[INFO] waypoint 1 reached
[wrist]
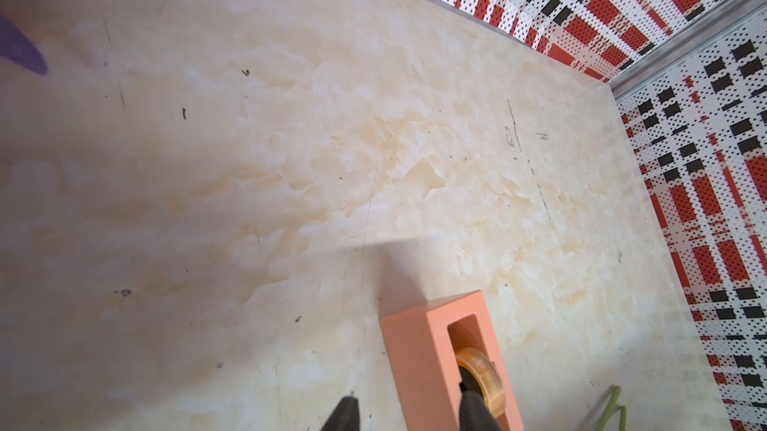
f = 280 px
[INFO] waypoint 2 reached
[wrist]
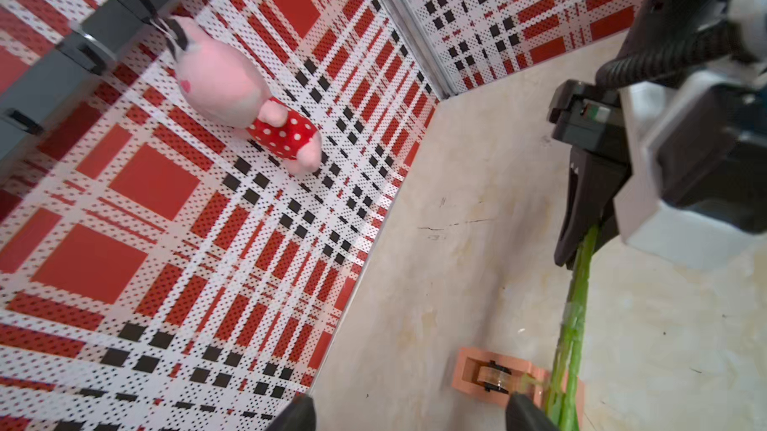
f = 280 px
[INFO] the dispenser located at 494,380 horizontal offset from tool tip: 8.2 centimetres right
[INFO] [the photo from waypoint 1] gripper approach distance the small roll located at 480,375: 4.0 centimetres
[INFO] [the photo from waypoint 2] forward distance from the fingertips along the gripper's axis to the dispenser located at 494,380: 12.8 centimetres
